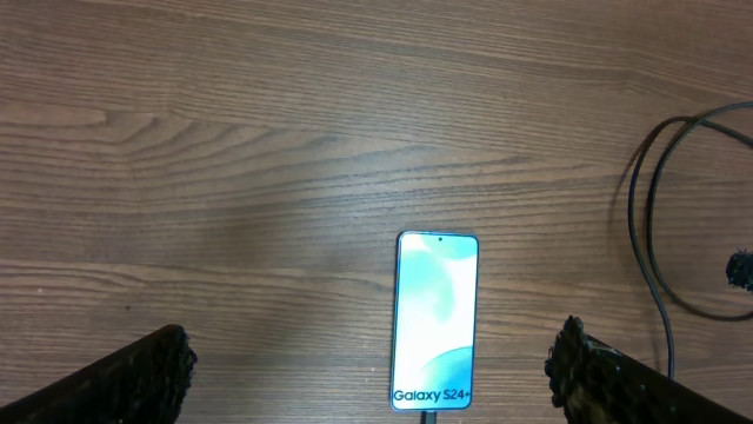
(1) Give me the side offset to the bright phone located at [438, 257], measured from the fingertips. (in mm) Number only. Use signs: + is right.
Solution: 55
(2) Estimate how much forward motion is left before the fingertips draw level with the bright phone located at [438, 257]. (in mm) Number only.
Solution: 221
